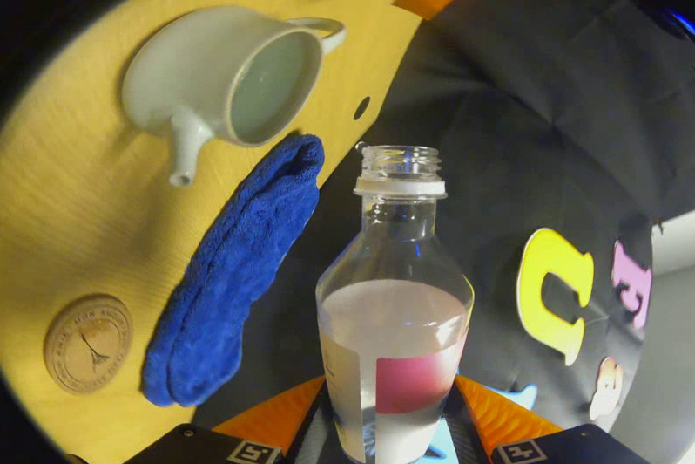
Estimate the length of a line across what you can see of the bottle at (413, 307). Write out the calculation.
Physical size ≈ 5.0 cm
Endpoints: (317, 307), (471, 307)
Size in the image = 471 − 317 = 154 px
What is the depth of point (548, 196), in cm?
58.3
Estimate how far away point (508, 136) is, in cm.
53.5
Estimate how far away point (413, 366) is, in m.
0.079
